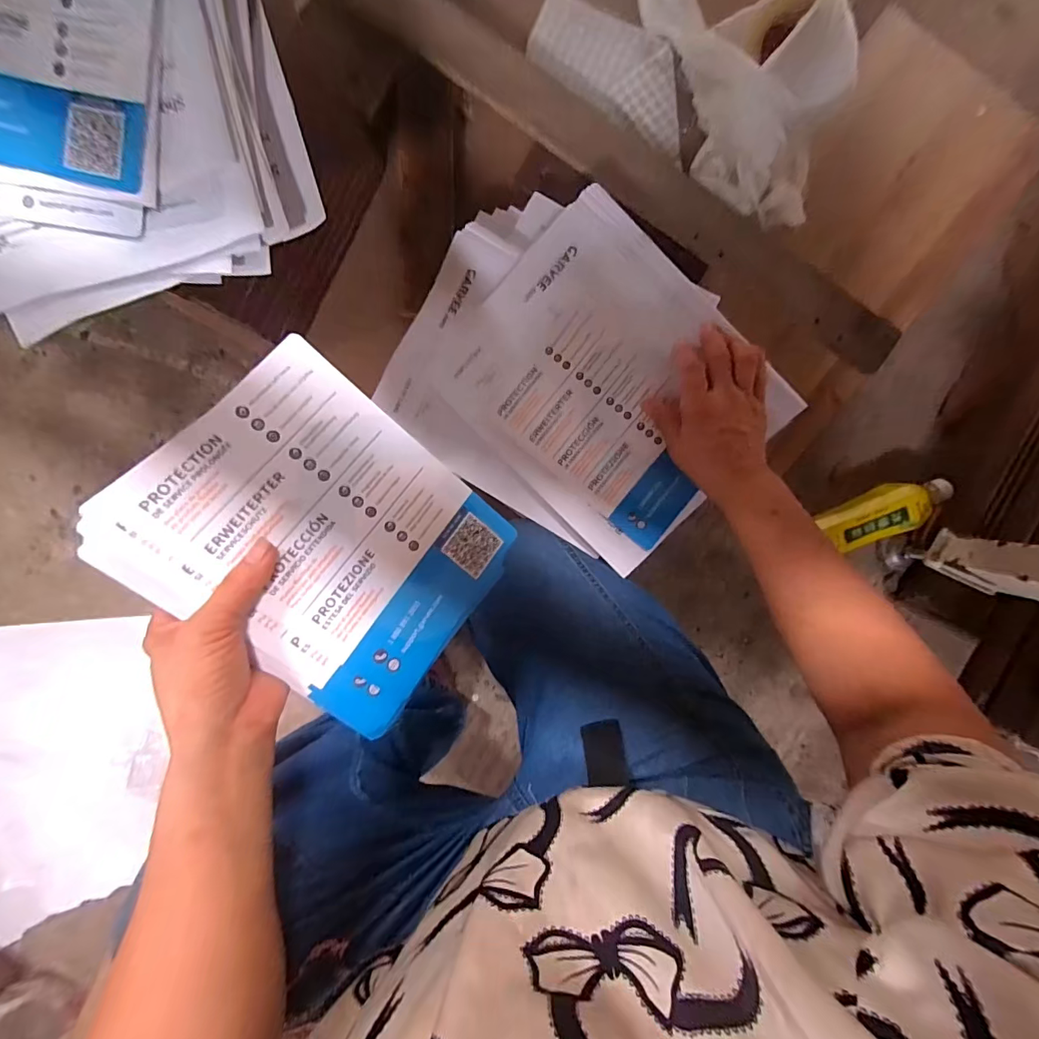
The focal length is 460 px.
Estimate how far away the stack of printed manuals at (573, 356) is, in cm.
45.5
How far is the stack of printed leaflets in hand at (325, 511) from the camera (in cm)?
31.2
